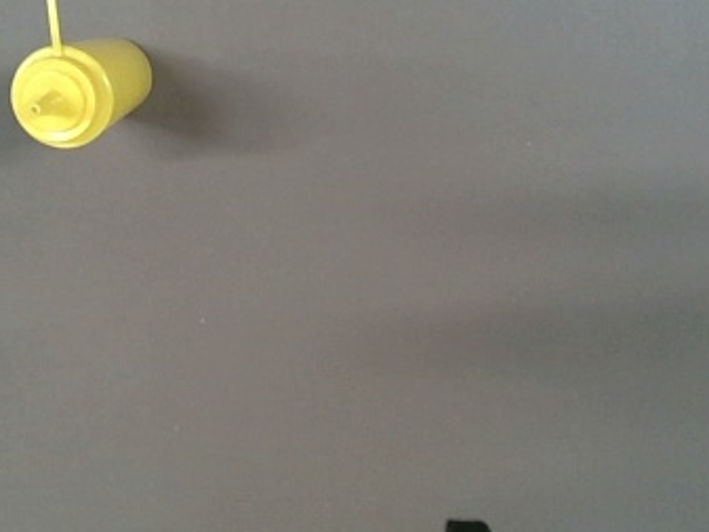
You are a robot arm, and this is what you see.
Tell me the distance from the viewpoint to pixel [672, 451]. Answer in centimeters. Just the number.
60.8
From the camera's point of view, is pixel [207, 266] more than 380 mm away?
Yep
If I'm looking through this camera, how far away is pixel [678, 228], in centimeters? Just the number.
55.9
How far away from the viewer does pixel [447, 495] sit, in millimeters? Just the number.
603
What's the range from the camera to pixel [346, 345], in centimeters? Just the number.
56.2
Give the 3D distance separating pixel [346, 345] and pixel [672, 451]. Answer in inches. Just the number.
9.8
